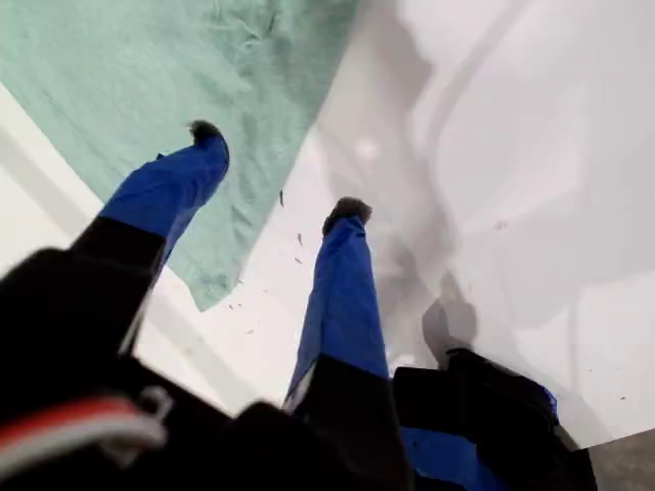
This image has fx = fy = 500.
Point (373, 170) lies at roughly 30 centimeters from the camera.
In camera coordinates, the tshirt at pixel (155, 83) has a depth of 31 centimeters.
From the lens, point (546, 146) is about 23 centimeters away.
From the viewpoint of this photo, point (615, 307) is 25 centimeters away.
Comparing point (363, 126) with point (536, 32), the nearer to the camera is point (536, 32).
